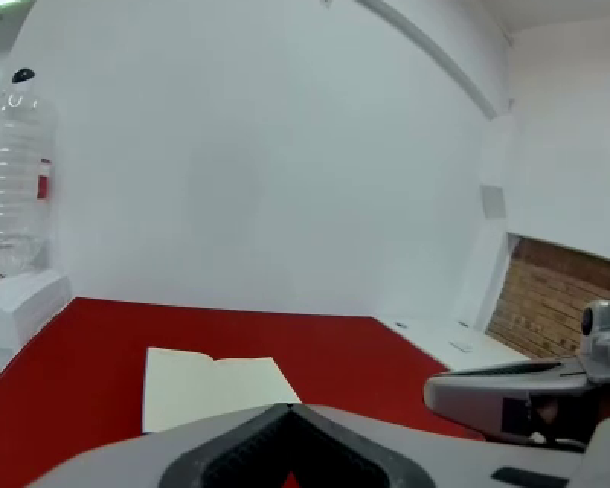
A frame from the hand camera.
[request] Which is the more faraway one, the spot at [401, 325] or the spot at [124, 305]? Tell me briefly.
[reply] The spot at [401, 325] sits farther back.
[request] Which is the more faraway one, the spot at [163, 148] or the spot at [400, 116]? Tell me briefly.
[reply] The spot at [400, 116] sits farther back.
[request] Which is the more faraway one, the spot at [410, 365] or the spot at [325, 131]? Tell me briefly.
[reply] The spot at [325, 131] sits farther back.
